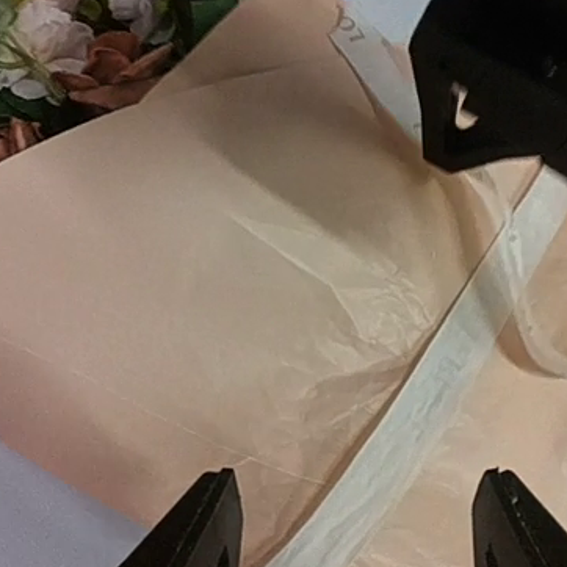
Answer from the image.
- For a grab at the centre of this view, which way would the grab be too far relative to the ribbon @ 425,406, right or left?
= left
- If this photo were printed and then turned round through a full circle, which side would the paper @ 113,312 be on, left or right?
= left
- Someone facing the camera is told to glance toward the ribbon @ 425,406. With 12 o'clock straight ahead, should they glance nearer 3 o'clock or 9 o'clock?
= 9 o'clock
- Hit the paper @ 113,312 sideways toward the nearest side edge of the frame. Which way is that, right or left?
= left
